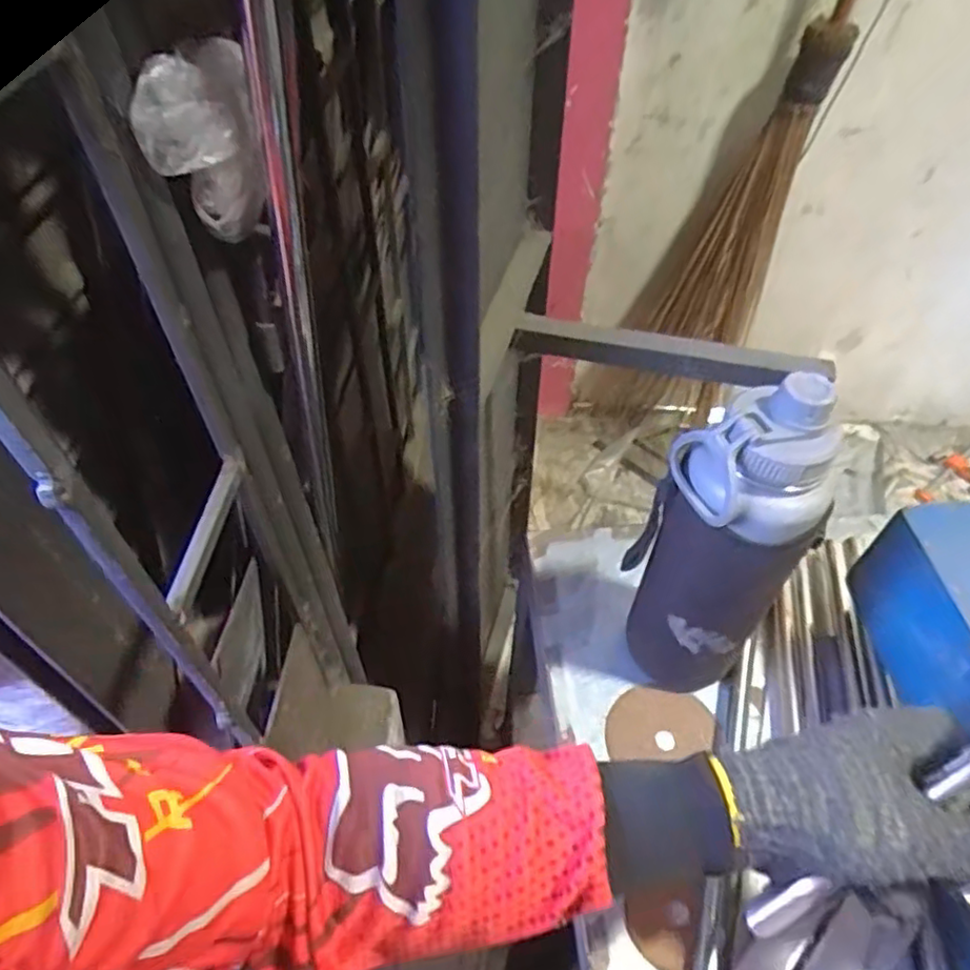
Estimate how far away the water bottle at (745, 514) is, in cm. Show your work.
Edge pixels: (800, 372), (663, 690)
True span ~ 25.0 cm
Span in pixels = sqrt((800 - 663)**2 + (690 - 372)**2) = 346 px
Focal length ~ 670 px
Distance = focal length * true span / span in pixels = 670 * 25.0 / 346 = 48.4 cm
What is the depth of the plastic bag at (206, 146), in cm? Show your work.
Edge pixels: (191, 42), (232, 243)
True span ~ 10.0 cm
Span in pixels = sqrt((232 - 191)**2 + (243 - 42)**2) = 205 px
Distance = focal length * true span / span in pixels = 670 * 10.0 / 205 = 32.7 cm
